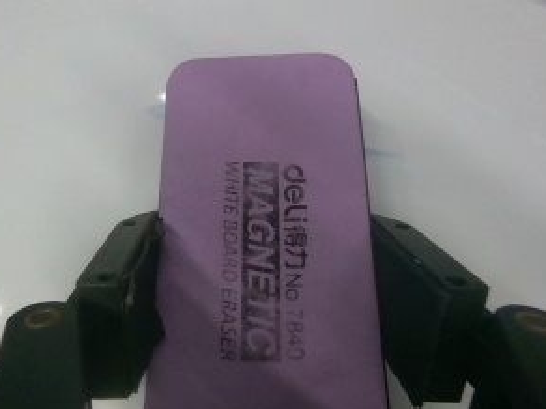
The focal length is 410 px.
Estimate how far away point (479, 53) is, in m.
0.137
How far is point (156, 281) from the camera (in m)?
0.084
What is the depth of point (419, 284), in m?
0.070
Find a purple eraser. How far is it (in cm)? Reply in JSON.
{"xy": [266, 378], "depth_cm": 7.7}
